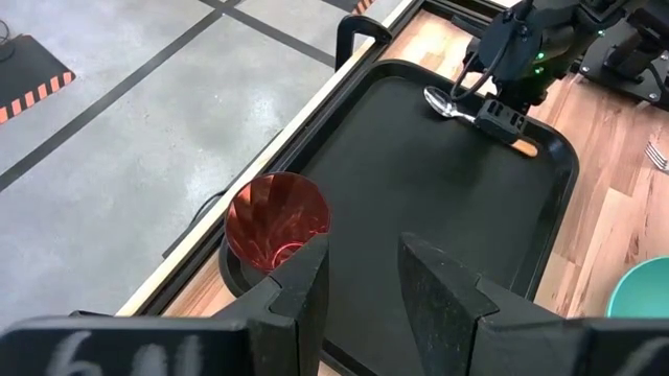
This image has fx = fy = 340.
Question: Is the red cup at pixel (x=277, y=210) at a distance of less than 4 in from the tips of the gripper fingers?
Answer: Nope.

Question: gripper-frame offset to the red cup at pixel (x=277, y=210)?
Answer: Left 2.7 in, down 3.0 in, forward 8.4 in.

